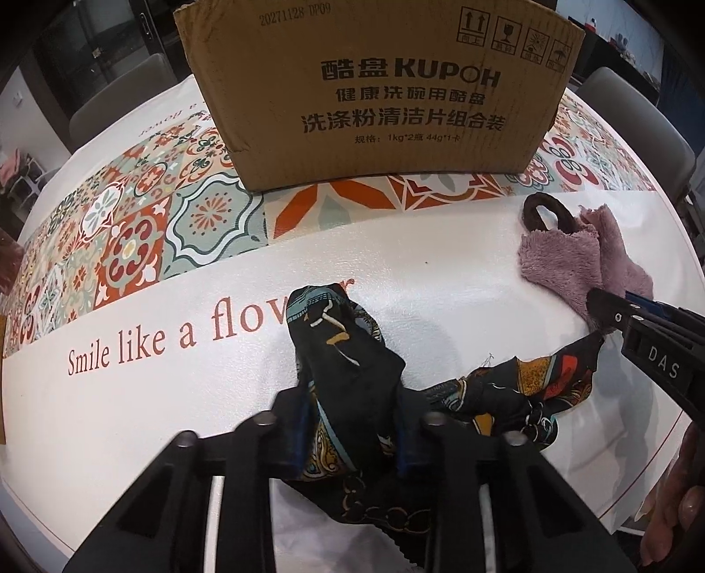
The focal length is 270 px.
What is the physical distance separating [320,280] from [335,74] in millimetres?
119

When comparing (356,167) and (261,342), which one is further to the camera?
(356,167)

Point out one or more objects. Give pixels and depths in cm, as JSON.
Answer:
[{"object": "tablecloth", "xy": [176, 396], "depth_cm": 13.5}, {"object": "box", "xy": [378, 92], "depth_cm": 11.8}, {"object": "scarf", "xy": [344, 352], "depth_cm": 10.1}]

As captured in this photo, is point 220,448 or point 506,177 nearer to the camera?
point 220,448

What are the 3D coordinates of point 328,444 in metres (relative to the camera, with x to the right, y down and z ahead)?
(-0.007, 0.052, 0.088)

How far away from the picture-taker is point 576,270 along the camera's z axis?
0.424ft

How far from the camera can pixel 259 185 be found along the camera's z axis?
179 mm

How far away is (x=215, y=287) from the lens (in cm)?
16.2

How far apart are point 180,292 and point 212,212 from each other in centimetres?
7.0

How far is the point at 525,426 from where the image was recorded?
3.41 inches

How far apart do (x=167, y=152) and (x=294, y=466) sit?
356mm

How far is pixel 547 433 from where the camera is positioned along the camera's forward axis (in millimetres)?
83

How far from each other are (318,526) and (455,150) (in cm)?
24.8

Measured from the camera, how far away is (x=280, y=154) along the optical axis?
155mm

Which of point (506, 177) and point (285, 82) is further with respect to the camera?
point (506, 177)

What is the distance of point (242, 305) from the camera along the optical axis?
0.15 m

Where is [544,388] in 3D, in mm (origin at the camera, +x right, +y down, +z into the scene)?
(98, 44, 105)

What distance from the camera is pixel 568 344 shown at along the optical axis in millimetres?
132
